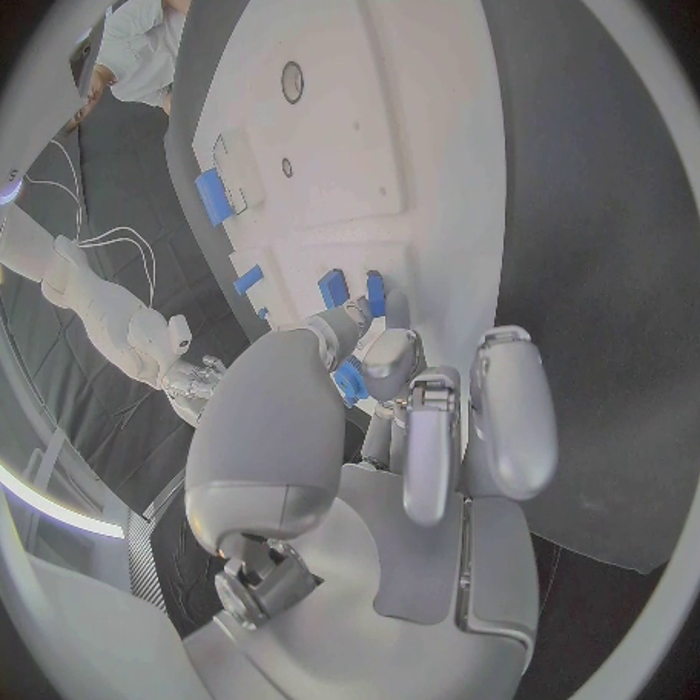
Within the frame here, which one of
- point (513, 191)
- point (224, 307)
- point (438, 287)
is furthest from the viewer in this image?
point (224, 307)

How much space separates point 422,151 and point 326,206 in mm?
73

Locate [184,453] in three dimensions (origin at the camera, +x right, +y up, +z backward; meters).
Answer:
(-1.009, -0.506, -0.985)

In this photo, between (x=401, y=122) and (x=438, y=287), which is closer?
(x=401, y=122)

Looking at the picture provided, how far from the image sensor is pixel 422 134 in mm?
75

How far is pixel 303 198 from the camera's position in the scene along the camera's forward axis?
0.140 metres

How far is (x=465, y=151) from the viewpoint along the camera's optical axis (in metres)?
0.068

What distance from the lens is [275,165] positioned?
0.141 metres

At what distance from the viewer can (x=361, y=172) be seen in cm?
10.0

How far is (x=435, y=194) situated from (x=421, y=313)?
0.215 ft

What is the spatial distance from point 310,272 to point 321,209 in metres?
0.068

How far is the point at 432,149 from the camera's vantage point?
3.02 inches

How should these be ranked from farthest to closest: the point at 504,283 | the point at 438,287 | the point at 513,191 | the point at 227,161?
the point at 227,161 > the point at 438,287 > the point at 504,283 > the point at 513,191

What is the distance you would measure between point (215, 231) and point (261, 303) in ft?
0.647

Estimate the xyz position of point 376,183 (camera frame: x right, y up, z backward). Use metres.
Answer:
(0.014, 0.072, -0.098)

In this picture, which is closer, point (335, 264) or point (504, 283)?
point (504, 283)

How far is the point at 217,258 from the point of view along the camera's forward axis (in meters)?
0.463

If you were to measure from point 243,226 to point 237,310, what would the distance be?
42.2 cm

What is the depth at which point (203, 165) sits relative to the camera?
0.762 ft

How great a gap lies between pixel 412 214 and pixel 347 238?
55 mm

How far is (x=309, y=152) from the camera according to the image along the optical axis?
0.113m

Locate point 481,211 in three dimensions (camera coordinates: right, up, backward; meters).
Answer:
(0.061, 0.052, -0.078)

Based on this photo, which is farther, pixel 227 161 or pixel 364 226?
pixel 227 161
